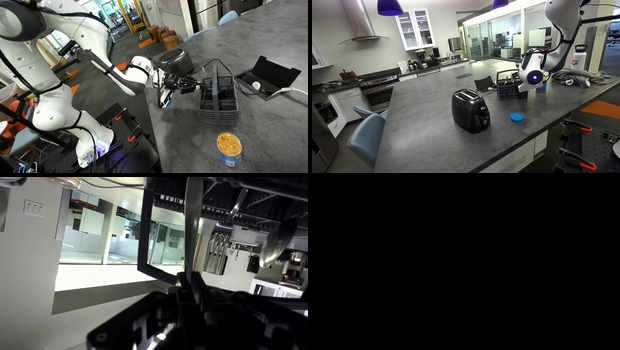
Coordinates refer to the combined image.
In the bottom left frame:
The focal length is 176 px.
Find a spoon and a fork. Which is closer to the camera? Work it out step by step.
Spoon: at (276, 242), depth ≈ 18.7 cm
Fork: at (224, 227), depth ≈ 21.5 cm
Comparison: 18.7 < 21.5
Closer to the camera: spoon
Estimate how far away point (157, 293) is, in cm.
11.9
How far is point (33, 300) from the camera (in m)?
1.868
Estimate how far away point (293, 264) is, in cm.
237.0
